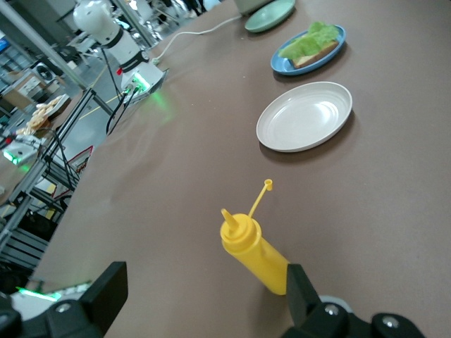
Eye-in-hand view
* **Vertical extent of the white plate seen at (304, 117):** 0.019 metres
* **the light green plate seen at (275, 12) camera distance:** 1.029 metres
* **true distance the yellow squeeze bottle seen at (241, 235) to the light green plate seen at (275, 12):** 1.018 metres
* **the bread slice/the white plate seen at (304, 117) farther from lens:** the bread slice
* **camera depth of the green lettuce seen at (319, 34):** 0.684 metres
